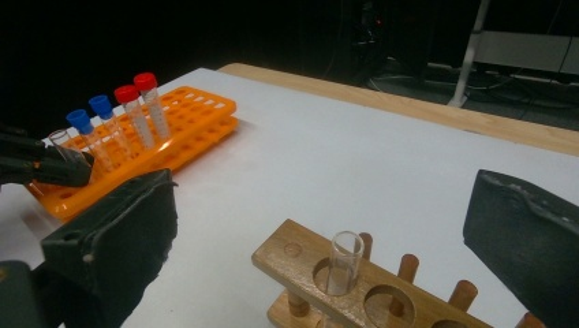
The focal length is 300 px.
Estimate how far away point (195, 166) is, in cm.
38.4
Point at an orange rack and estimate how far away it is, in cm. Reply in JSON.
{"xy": [200, 111], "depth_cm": 40.1}
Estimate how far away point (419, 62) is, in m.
1.617
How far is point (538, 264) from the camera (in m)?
0.063
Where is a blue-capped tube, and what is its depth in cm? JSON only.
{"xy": [77, 118], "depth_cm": 26.8}
